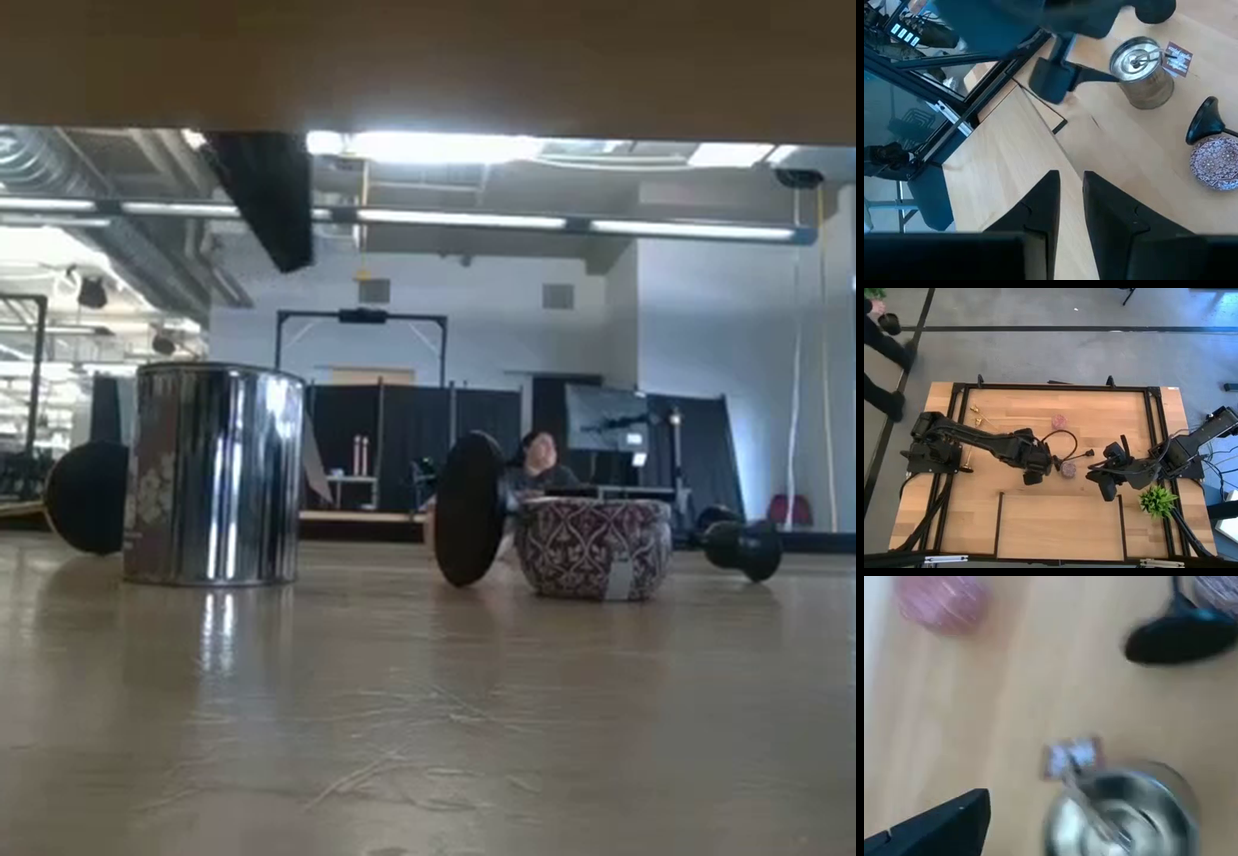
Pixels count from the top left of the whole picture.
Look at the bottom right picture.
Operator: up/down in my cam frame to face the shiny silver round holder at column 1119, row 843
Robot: down
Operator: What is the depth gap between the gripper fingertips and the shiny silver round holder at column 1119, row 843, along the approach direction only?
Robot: 0.042 m
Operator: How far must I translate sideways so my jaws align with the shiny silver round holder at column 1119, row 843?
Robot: right 0.007 m
